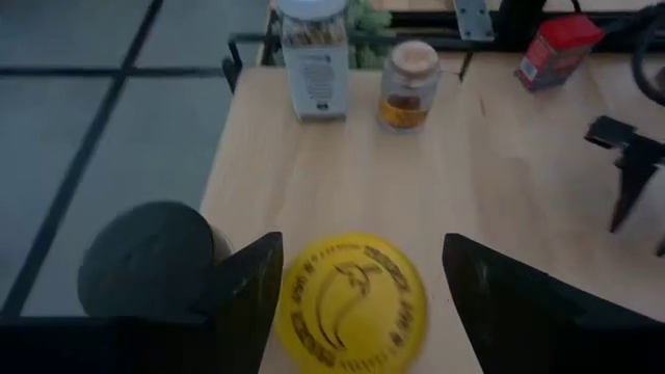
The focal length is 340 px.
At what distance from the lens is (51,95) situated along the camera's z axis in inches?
64.86

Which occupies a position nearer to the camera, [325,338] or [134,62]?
[325,338]

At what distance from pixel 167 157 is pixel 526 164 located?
4.607ft

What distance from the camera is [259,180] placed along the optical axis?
0.236m

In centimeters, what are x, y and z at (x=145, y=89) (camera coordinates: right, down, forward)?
(-92.6, -49.3, 163.8)

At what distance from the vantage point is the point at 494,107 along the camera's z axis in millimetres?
449

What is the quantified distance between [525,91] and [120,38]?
211.8cm

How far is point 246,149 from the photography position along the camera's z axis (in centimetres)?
24.9

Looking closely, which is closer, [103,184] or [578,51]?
[578,51]

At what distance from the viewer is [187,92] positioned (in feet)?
5.316

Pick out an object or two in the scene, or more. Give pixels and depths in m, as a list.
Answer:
- black-lidded jar [145,259]: 0.103 m
- yellow jar [351,301]: 0.095 m

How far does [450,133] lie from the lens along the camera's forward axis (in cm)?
25.0

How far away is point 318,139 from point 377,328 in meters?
0.178

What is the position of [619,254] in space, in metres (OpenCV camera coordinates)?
(0.297, 0.066, 0.347)

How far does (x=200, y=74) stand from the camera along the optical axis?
167.8 centimetres

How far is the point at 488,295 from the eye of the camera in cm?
8.1

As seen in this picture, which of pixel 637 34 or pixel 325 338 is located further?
pixel 637 34

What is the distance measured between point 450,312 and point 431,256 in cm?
15.5
